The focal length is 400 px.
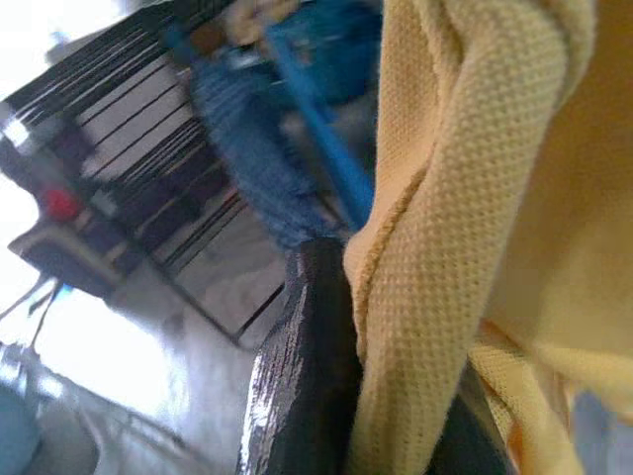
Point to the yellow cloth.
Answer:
(465, 228)

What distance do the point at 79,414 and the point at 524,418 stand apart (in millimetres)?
925

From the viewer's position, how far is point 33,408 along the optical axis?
0.791 meters

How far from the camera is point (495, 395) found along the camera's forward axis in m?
0.091

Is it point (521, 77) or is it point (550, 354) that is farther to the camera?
point (550, 354)

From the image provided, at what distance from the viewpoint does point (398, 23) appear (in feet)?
0.200

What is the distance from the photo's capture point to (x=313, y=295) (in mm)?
66

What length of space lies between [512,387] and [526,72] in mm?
68

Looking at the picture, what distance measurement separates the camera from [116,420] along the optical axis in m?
0.853

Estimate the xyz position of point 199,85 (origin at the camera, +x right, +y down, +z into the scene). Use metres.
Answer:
(-0.204, -0.254, 0.679)

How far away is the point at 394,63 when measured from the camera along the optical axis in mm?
63

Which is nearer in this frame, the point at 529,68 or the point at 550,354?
the point at 529,68

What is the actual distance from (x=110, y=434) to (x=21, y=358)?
0.245 metres

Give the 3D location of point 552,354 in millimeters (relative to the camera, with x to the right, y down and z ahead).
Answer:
(53, 27, 90)

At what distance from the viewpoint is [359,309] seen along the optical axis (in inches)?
2.35

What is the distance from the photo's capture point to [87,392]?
2.780 feet
